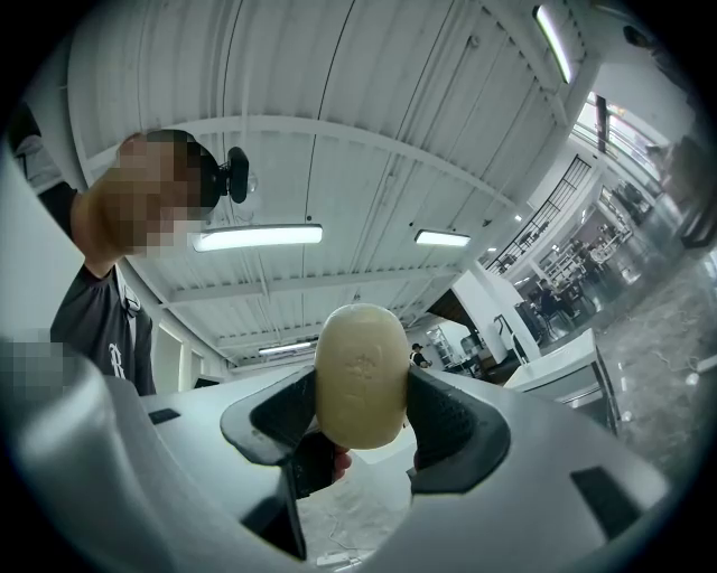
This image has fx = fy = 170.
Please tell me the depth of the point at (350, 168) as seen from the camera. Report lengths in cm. around 138.3 centimetres
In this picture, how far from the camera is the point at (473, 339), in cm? around 409.9 centimetres
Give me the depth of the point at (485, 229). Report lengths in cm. around 290.3 centimetres
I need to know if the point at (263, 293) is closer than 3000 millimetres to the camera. yes
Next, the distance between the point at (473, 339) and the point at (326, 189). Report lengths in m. around 5.021 metres
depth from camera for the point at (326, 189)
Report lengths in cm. around 148.0 centimetres
